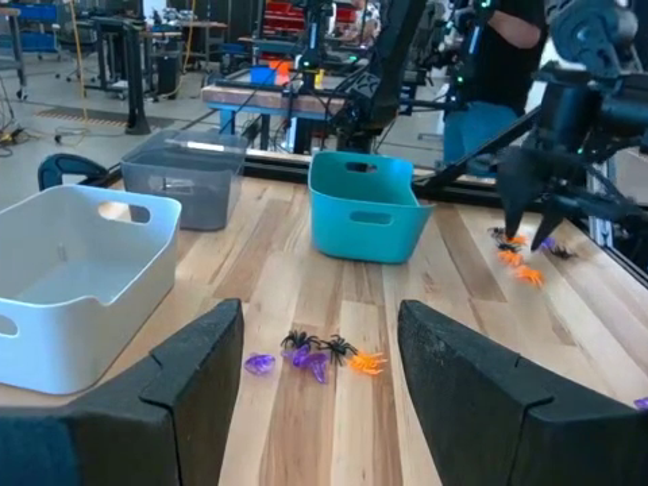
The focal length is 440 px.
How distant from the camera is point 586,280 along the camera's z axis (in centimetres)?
55.3

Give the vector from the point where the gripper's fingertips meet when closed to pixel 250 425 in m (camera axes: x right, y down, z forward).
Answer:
(-0.050, 0.103, 0.179)

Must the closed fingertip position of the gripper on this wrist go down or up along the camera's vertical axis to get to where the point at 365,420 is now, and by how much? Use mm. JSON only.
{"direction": "down", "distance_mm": 105}

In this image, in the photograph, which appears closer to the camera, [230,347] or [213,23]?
[230,347]

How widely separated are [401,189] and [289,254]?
221mm

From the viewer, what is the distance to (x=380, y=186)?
671mm

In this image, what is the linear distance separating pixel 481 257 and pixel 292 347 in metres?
0.316

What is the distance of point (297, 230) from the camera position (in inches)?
22.91

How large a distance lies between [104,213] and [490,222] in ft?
1.808

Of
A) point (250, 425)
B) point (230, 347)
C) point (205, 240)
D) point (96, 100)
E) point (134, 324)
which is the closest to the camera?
point (230, 347)

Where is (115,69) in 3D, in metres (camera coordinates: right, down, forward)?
(-2.392, -1.990, 4.810)

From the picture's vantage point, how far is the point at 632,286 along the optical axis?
0.553 m

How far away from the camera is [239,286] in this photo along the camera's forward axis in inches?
17.34

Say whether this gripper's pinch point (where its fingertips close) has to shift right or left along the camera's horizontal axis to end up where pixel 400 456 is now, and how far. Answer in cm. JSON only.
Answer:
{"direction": "right", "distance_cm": 4.9}

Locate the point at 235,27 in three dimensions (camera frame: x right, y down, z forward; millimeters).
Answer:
(-800, -1937, 3879)

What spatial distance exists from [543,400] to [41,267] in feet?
1.490

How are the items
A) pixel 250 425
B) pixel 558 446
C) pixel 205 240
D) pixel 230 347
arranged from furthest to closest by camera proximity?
1. pixel 205 240
2. pixel 250 425
3. pixel 230 347
4. pixel 558 446

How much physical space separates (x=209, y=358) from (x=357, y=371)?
0.971ft

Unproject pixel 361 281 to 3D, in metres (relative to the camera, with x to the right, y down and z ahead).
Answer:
(0.039, 0.042, 0.484)

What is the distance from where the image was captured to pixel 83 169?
23.73 inches

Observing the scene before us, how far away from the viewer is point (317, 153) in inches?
24.94

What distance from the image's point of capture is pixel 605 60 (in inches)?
18.33

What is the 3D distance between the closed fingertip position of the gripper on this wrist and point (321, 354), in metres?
0.263

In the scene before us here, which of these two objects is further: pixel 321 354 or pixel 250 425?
pixel 321 354

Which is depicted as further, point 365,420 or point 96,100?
point 96,100

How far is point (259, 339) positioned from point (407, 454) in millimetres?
148

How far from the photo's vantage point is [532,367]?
0.074 metres
